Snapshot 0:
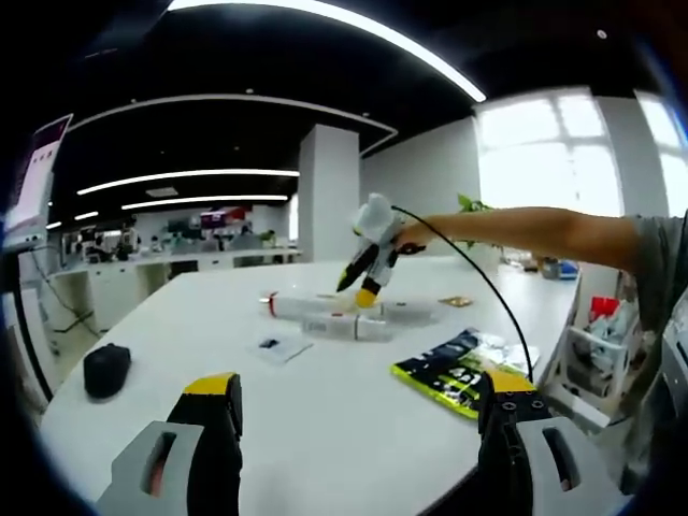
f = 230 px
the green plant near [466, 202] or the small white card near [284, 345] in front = the small white card
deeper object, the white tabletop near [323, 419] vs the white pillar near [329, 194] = the white pillar
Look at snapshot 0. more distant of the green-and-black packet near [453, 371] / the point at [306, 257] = the point at [306, 257]
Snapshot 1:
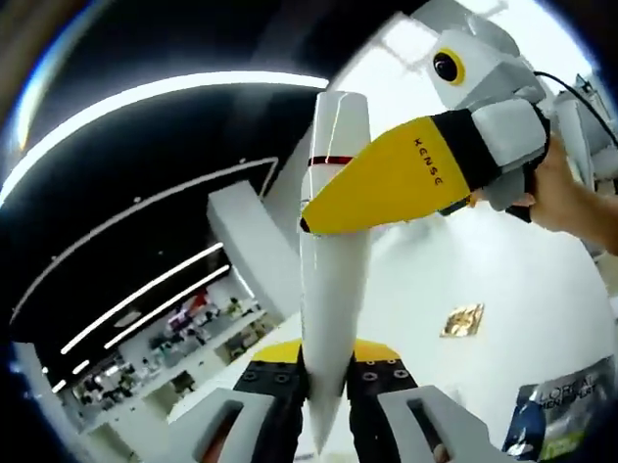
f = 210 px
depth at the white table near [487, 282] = 24.6 cm
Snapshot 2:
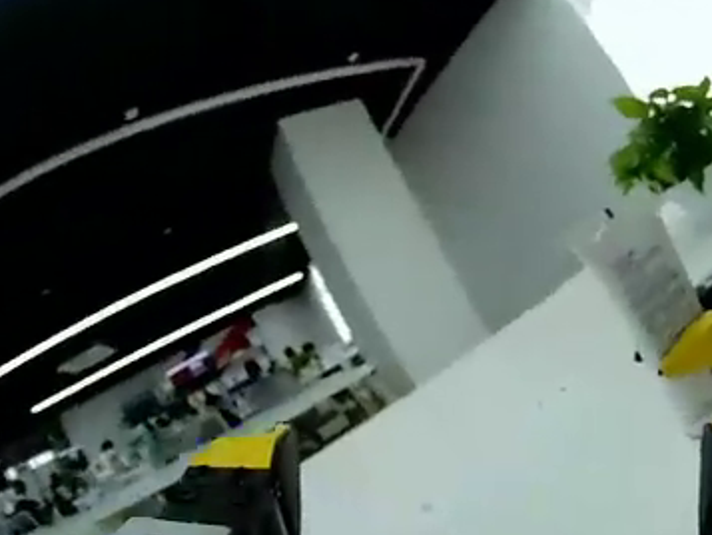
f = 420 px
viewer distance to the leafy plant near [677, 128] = 66.2 cm
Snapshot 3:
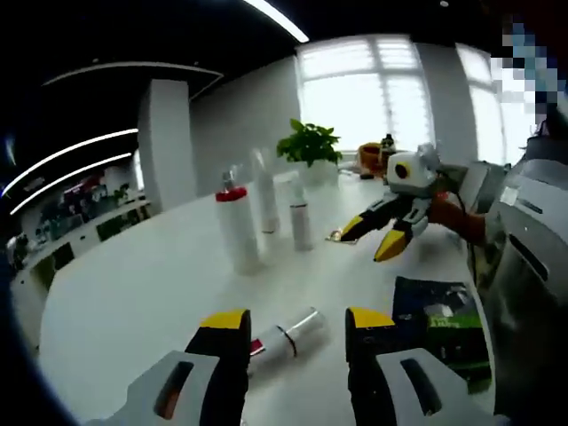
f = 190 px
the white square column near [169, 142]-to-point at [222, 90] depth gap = 47.2 cm
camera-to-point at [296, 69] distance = 199.5 cm
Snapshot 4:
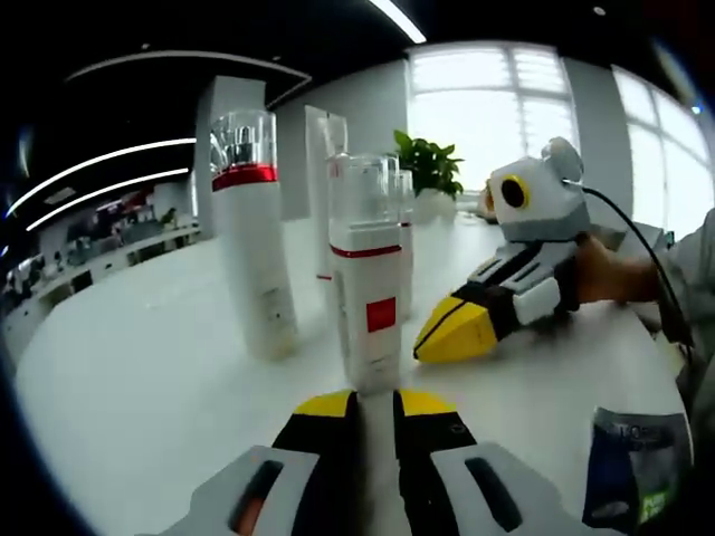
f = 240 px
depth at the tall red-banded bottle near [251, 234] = 12.7 cm
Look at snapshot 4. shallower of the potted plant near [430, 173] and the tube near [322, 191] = the tube
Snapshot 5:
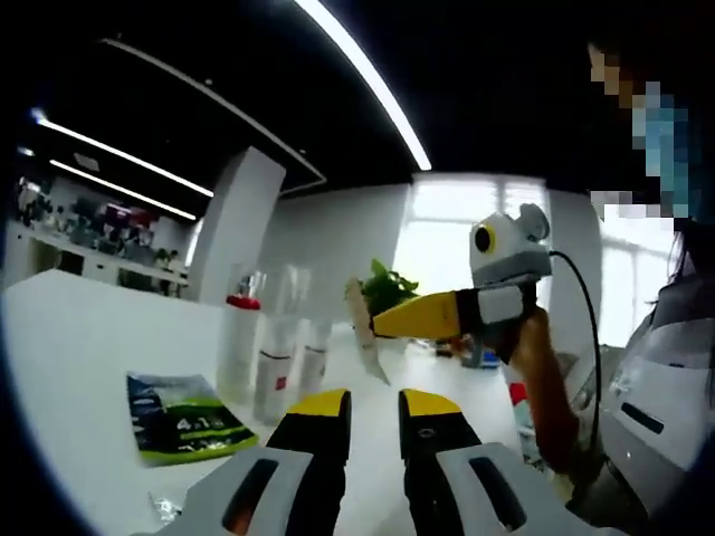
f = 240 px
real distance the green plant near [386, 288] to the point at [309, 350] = 76.4 cm
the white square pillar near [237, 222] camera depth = 253.3 cm
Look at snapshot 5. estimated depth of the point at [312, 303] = 307.7 cm
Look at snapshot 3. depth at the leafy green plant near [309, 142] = 96.2 cm
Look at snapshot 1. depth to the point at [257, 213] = 310.4 cm
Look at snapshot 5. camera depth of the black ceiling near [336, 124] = 226.3 cm
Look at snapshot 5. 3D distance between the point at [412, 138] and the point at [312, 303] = 231.2 cm
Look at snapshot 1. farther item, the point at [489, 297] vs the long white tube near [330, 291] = the point at [489, 297]
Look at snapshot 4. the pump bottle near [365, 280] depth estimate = 9.6 cm
